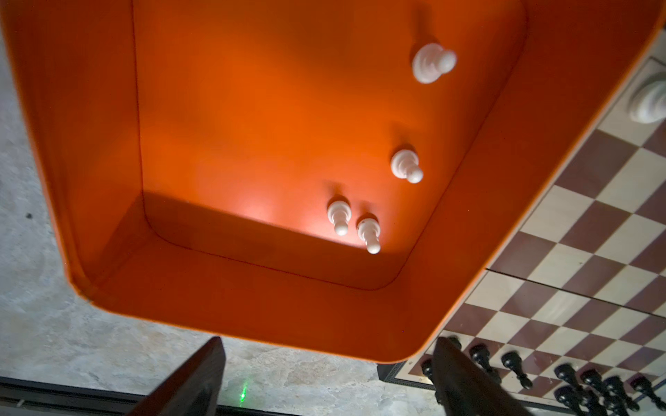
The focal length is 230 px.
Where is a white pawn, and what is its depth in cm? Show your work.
Location: (368, 226)
Edges: (368, 218), (369, 252)
Span in the image = sqrt((369 - 368)**2 + (252 - 218)**2) = 34 px
Actual span ~ 2.2 cm
Distance = focal length * actual span / span in the image = 230 * 2.2 / 34 = 14.9 cm
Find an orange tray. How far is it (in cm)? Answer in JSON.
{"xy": [211, 114], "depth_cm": 12.7}
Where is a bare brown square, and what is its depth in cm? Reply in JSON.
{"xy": [604, 153], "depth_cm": 12.8}
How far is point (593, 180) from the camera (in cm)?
13.5
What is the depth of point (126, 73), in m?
0.11
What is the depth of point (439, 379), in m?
0.09
